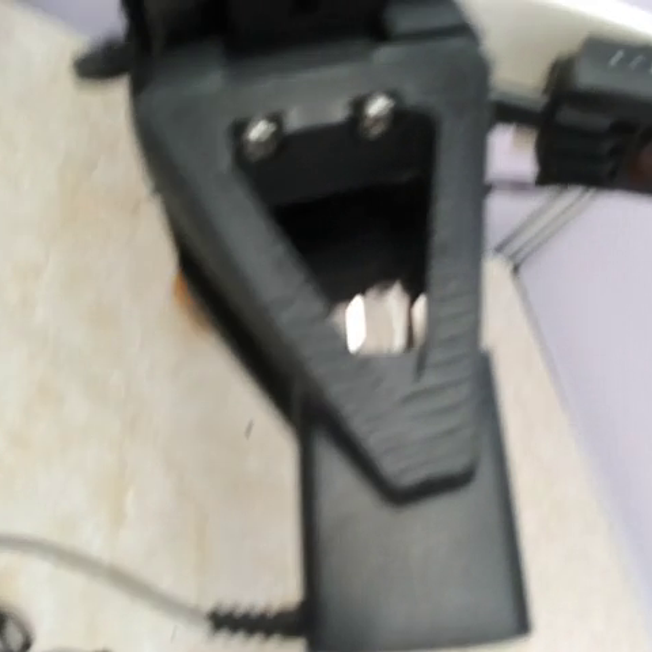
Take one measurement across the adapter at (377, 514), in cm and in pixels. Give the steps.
Real span ≈ 3.2 cm
Endpoints: (303, 524), (512, 497)
Span in pixels = √((512 − 303)² + (524 − 497)²) = 211 px
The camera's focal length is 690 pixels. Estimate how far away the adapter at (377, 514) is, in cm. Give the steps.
Depth = focal length × real span / span in pixels = 690 × 3.2 / 211 = 10.5 cm
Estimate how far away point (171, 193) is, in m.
0.109
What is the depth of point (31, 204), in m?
0.433
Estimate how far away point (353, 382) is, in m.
0.103
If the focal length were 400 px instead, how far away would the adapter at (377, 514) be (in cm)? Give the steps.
Depth = focal length × real span / span in pixels = 400 × 3.2 / 211 = 6.1 cm
